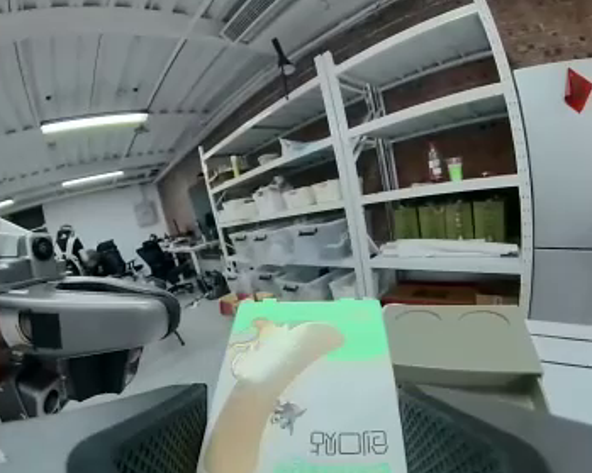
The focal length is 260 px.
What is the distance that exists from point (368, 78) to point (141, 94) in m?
2.835

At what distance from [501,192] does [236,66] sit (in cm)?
314.4

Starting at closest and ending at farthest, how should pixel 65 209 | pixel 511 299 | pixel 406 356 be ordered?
pixel 406 356
pixel 511 299
pixel 65 209

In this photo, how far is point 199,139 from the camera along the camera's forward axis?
13.734 feet

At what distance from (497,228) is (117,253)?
472.0 centimetres

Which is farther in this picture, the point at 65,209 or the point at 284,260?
the point at 65,209

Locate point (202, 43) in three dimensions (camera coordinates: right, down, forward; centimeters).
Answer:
(-95.5, -200.7, 225.0)

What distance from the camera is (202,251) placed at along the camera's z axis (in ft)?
14.812

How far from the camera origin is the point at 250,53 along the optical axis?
104.77 inches

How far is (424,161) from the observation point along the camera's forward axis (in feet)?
6.000

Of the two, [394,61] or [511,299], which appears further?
[394,61]

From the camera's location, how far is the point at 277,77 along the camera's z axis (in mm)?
2696

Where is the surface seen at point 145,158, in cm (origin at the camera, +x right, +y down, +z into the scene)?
(-328.1, -174.5, 506.8)

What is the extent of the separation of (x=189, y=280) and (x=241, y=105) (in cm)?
309.5

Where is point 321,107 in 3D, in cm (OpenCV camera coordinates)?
(22.2, -115.0, 216.1)

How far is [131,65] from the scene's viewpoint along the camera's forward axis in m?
2.202

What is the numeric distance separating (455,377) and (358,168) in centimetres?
215.9

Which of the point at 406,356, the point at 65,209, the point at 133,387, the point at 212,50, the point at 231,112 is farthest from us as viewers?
the point at 65,209

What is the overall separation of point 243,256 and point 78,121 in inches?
93.44

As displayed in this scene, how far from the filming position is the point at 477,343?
0.978 ft

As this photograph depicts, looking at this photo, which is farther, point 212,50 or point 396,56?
point 212,50

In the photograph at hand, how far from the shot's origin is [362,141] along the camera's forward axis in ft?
5.676

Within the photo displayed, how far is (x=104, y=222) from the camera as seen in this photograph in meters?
5.444
